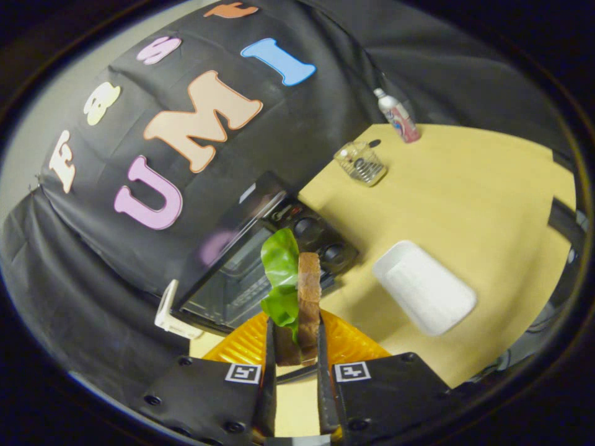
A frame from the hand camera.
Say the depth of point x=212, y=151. 25.4 in
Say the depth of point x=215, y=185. 28.1 in
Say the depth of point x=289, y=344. 4.0 in
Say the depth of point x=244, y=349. 3.2 in
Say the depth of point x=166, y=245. 30.4 in
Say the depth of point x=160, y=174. 24.8 in
